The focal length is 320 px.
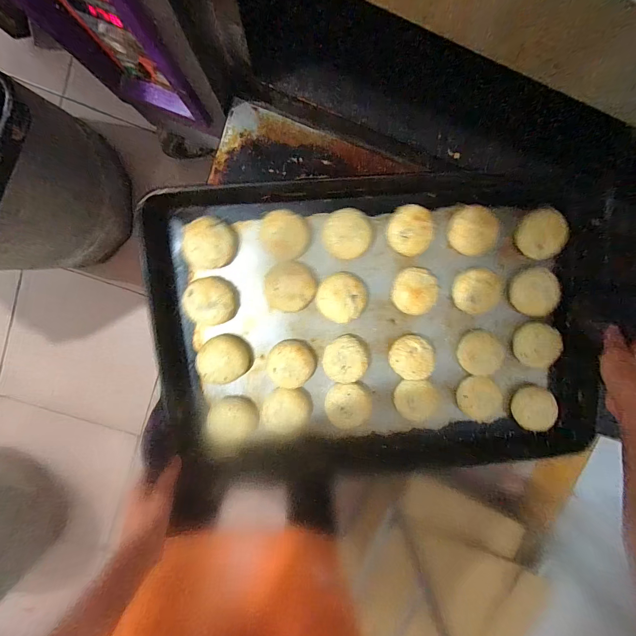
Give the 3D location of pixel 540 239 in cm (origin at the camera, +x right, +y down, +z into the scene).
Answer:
(30.6, -10.7, 43.8)

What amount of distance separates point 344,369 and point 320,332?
0.212 ft

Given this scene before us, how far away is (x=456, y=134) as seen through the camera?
0.43 m

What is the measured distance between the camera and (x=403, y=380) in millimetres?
461

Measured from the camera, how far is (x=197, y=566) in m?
0.50

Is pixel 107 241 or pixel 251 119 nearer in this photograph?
pixel 251 119

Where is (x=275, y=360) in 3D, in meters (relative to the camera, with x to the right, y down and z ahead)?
(-0.060, 0.059, 0.444)

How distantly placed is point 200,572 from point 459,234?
0.63m

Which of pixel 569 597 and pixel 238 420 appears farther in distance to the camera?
pixel 569 597

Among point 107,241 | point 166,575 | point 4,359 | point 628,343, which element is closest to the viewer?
point 628,343

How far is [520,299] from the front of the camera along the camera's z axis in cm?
46.1

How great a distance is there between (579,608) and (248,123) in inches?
50.52

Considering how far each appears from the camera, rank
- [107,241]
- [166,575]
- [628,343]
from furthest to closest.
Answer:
1. [107,241]
2. [166,575]
3. [628,343]

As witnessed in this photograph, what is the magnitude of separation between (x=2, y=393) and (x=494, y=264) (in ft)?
4.19

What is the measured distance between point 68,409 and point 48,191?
2.538ft

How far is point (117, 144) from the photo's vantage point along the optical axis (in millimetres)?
802

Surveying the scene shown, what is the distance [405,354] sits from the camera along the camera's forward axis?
45.4 cm

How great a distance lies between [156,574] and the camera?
1.547 ft

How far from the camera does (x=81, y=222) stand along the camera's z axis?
25.62 inches

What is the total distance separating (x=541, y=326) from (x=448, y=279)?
0.15 meters

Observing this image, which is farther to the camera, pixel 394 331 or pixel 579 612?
pixel 579 612

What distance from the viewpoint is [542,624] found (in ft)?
2.75

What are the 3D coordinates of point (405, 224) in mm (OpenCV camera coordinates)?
(116, -123, 421)
